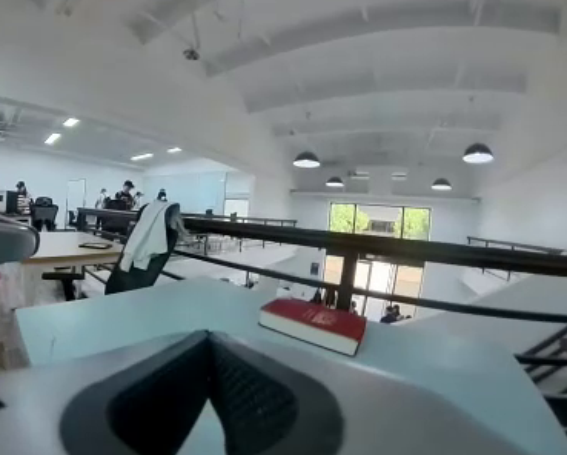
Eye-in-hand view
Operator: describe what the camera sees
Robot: An upper-level view of a bright, white-walled open office, with a red book on a light table by a dark railing, a chair with a cloth over it, and people in the background.
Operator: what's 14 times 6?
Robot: 14 times 6 is 84.
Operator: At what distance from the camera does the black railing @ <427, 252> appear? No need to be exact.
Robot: Somewhere near 0.9 m.
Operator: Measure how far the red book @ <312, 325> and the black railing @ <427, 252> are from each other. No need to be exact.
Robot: About 0.6 m, straight-line.
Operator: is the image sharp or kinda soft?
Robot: Soft and a bit blurry
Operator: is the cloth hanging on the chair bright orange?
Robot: No, it's whitish
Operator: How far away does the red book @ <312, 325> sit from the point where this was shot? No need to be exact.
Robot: Estimated at 0.6 m.
